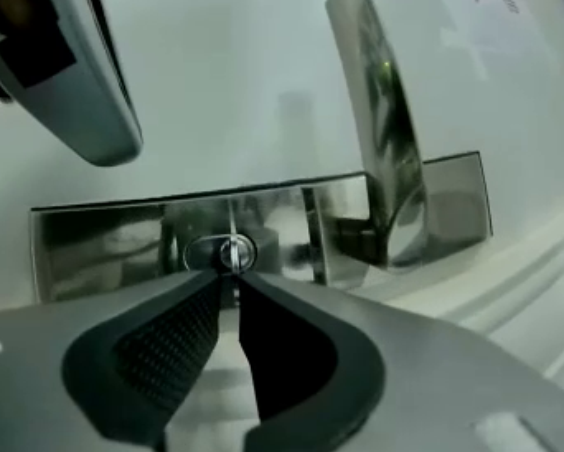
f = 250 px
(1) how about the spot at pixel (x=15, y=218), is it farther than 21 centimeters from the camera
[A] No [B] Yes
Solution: [A]
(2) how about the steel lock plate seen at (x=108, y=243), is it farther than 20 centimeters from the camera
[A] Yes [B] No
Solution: [B]
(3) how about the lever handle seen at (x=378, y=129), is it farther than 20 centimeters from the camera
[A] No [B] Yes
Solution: [A]
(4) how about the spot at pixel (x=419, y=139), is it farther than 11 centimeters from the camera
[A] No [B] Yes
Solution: [B]
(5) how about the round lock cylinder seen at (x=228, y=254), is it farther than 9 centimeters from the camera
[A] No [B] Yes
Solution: [B]
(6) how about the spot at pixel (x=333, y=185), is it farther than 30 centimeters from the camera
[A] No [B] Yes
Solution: [A]
